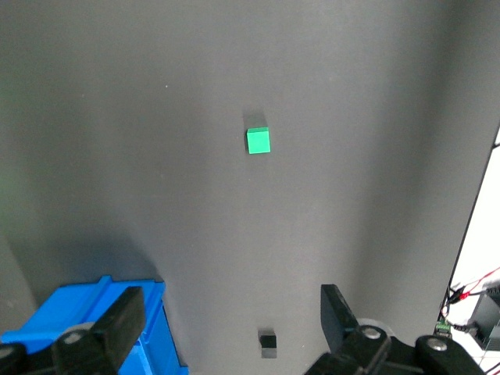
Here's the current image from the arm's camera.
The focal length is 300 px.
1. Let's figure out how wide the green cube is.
~3.5 centimetres
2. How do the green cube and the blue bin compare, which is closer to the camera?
the green cube
